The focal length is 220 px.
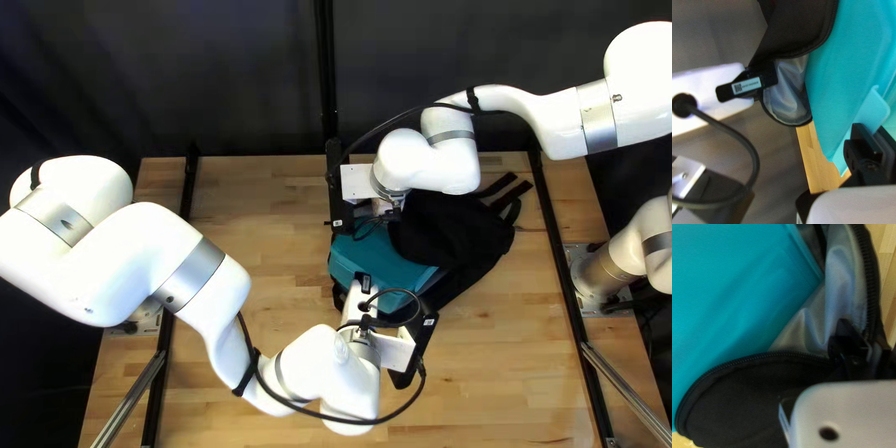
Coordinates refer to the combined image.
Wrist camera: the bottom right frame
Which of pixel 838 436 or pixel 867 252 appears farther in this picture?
pixel 867 252

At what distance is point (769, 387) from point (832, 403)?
0.096 metres

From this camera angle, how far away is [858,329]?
0.145 m

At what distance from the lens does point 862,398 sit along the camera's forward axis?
7.7 centimetres

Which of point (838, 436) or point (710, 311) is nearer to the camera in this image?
point (838, 436)

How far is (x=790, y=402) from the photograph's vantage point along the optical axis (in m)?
0.099

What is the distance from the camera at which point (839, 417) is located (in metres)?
0.071

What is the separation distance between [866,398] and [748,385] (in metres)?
0.109

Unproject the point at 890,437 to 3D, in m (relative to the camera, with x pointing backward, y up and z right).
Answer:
(-0.065, -0.029, 0.030)

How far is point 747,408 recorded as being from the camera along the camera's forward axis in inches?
6.67

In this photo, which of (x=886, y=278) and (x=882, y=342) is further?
(x=886, y=278)

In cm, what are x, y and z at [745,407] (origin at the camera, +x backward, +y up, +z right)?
(-17.0, -5.6, -3.0)

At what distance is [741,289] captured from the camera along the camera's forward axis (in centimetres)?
16.9

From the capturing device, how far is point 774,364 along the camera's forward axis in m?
0.165

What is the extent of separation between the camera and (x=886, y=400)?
0.076m

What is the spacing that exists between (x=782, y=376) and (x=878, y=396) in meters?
0.092
